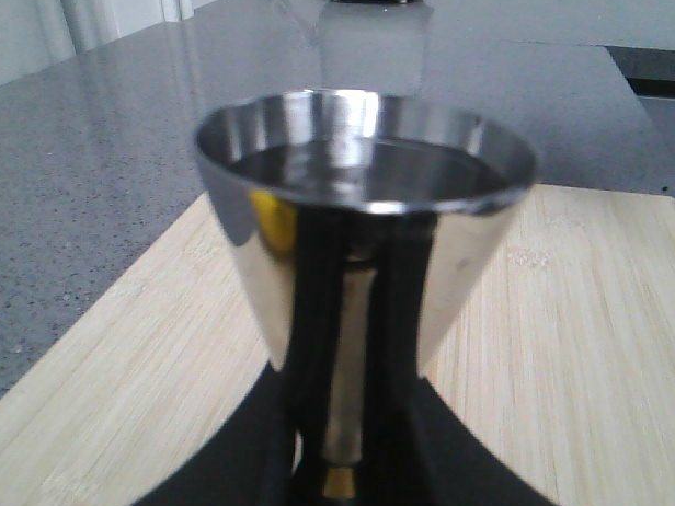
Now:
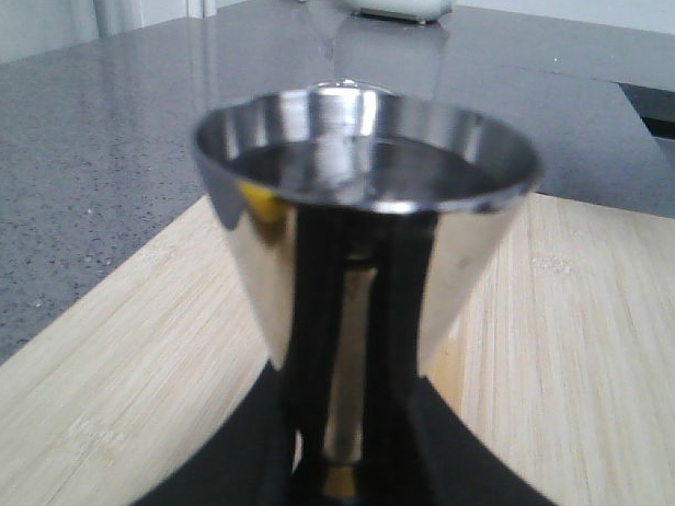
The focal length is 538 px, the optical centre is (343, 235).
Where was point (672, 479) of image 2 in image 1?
[643, 482]
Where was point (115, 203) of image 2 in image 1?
[93, 233]
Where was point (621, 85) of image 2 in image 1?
[608, 48]
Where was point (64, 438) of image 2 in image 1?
[38, 494]
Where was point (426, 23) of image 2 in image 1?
[408, 1]
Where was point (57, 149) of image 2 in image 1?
[35, 181]
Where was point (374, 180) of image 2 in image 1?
moved
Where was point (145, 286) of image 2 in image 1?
[117, 324]
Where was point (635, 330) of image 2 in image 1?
[610, 322]
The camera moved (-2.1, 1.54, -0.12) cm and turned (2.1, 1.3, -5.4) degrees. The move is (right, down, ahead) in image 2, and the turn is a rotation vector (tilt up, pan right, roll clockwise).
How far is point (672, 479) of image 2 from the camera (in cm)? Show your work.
Same point in image 1: (643, 482)
Lens distortion: small
Without the rotation = (643, 482) rotated by (-2.1, -1.3, 5.4) degrees = (607, 530)
Parallax in x = 607 − 672 = -65 px
Pixels from centre = 607 − 343 = 264 px
Depth = (focal length × move right − pixels from centre × move ahead) / parallax = (538 × (-2.1) − 264 × (-0.12)) / (-65) = (-1129.8 − (-31.68)) / (-65) = -1098.12 / (-65) = 16.9 cm
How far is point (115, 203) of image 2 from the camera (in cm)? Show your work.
Same point in image 1: (93, 233)
Lens distortion: small
Without the rotation = (93, 233) rotated by (-2.1, -1.3, 5.4) degrees = (78, 228)
Parallax in x = 78 − 115 = -37 px
Pixels from centre = 78 − 343 = -265 px
Depth = (focal length × move right − pixels from centre × move ahead) / parallax = (538 × (-2.1) − (-265) × (-0.12)) / (-37) = (-1129.8 − 31.8) / (-37) = -1161.6 / (-37) = 31.4 cm
